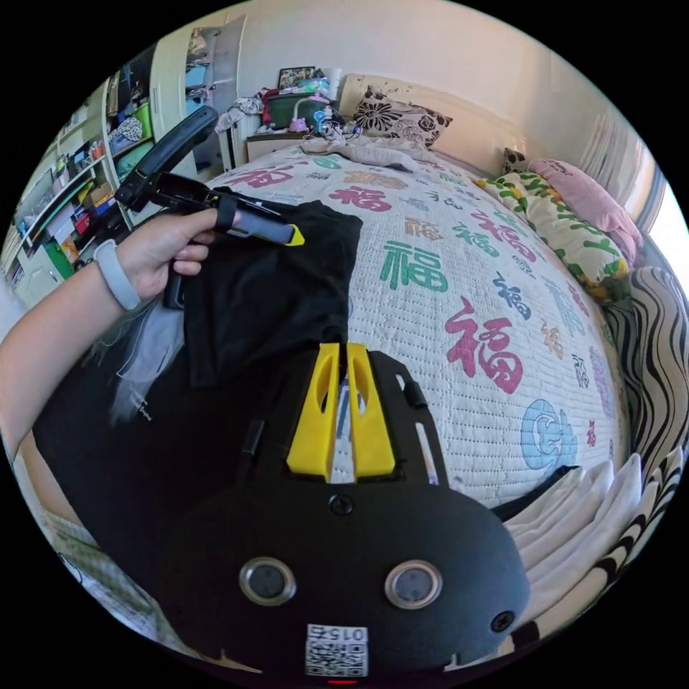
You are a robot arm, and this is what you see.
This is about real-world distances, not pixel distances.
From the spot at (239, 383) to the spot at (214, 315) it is 77 mm.
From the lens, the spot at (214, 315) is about 172 mm away.
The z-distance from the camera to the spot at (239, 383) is 150 mm.
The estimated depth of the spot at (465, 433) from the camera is 146 mm.
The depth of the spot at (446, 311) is 205 mm.
